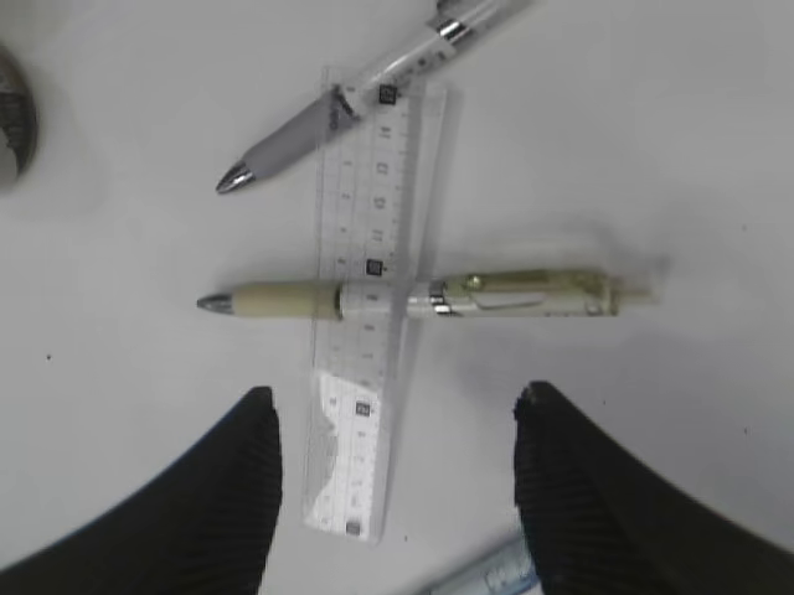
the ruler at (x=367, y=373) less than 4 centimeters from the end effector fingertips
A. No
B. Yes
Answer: A
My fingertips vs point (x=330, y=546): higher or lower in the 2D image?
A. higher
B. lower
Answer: A
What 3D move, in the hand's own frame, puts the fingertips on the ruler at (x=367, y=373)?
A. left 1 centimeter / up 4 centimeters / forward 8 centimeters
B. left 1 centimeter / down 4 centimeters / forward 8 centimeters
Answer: B
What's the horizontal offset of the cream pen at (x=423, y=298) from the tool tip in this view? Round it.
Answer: right 1 centimeter
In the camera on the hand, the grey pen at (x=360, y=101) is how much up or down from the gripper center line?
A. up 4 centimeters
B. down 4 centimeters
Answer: A
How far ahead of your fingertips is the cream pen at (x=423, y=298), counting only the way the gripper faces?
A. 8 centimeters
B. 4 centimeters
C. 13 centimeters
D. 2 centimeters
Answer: A
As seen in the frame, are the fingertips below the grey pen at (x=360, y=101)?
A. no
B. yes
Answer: B
